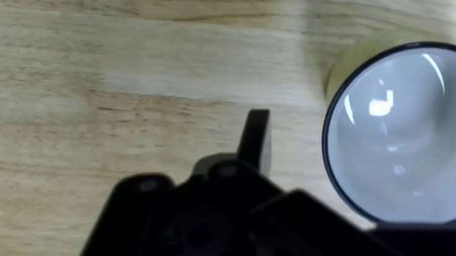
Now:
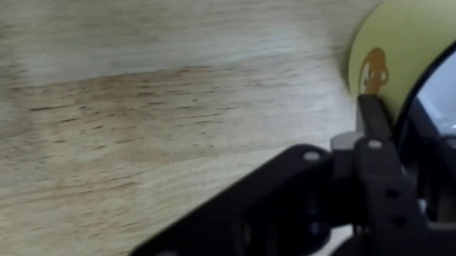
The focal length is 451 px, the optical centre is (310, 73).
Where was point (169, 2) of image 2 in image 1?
[218, 51]
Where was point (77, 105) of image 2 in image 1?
[133, 111]
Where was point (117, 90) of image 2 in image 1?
[164, 106]
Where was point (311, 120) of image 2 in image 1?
[304, 159]
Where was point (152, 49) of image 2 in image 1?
[197, 82]
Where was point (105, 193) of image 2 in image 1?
hidden
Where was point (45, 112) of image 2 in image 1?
[109, 111]
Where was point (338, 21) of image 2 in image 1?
hidden
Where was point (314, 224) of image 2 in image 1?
on the gripper
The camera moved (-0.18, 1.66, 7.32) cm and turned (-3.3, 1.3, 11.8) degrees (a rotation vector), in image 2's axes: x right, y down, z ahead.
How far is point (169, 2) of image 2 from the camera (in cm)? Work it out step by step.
In image 1: (218, 51)
Lens distortion: small
With the camera's turn undone = (218, 51) rotated by (3.3, -1.3, -11.8) degrees = (202, 45)
Parallax in y = 45 - 2 = 43 px
Pixels from centre = 45 - 73 = -28 px
Depth = (focal length · move down - pixels from centre · move ahead) / parallax = (451 · 1.66 - (-28) · 7.32) / 43 = (748.66 - (-204.96)) / 43 = 953.62 / 43 = 22.2 cm
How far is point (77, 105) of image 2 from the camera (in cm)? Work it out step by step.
In image 1: (133, 111)
Lens distortion: small
With the camera's turn undone = (133, 111) rotated by (3.3, -1.3, -11.8) degrees = (131, 122)
Parallax in x = 131 - 77 = 54 px
Pixels from centre = 131 - 310 = -179 px
Depth = (focal length · move right - pixels from centre · move ahead) / parallax = (451 · (-0.18) - (-179) · 7.32) / 54 = (-81.18 - (-1310.28)) / 54 = 1229.1 / 54 = 22.8 cm
